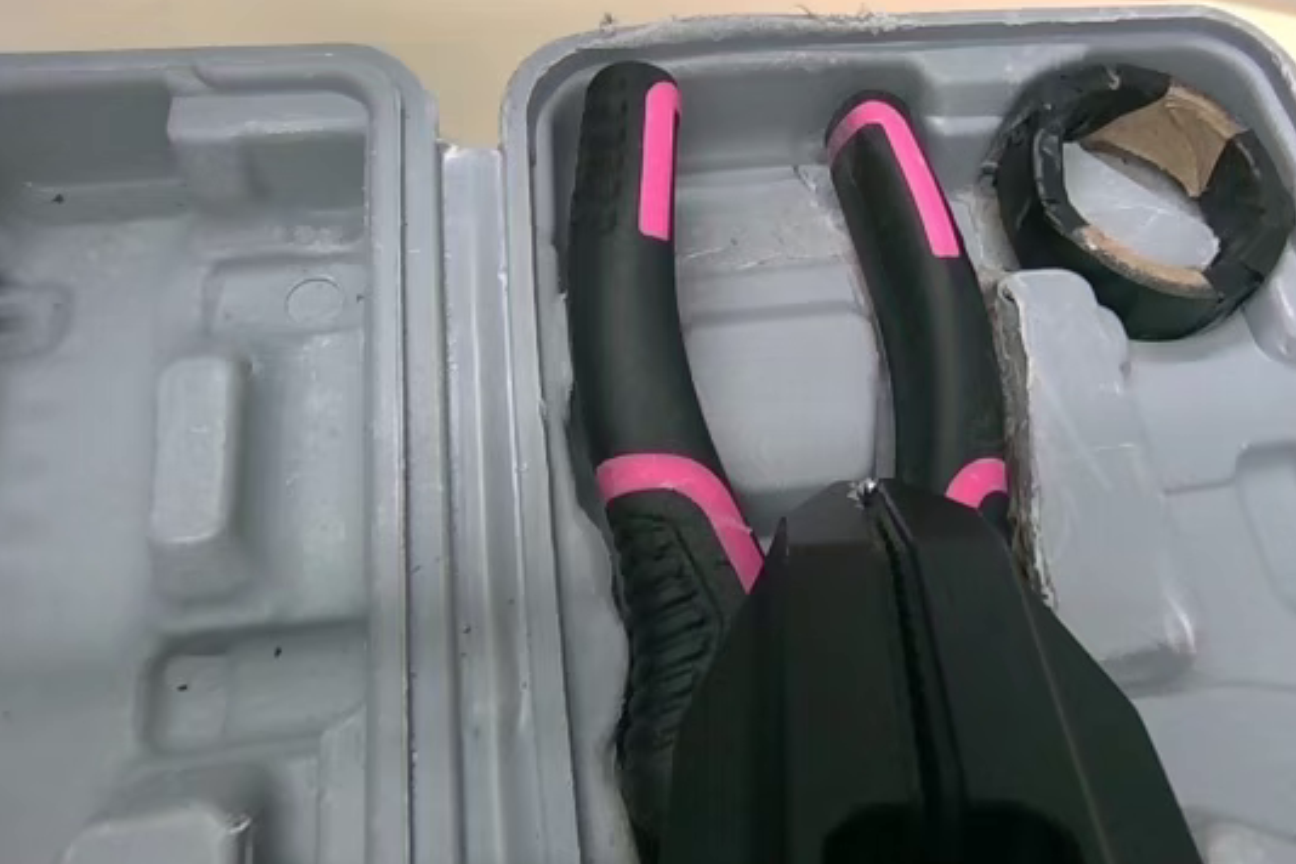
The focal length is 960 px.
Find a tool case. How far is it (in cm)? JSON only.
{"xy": [309, 637], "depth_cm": 11.0}
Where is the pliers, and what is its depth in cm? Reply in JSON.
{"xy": [685, 547], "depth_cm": 10.1}
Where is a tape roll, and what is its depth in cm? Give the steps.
Pixel: (1127, 110)
Endpoints: (1012, 114), (1262, 277)
Size in pixels = √((1262 - 1012)² + (277 - 114)²) = 298 px
Real size ≈ 4.4 cm
Depth = focal length × real size / size in pixels = 960 × 4.4 / 298 = 14.2 cm
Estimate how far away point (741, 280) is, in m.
0.145
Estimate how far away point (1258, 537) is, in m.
0.133
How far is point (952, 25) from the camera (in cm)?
14.4
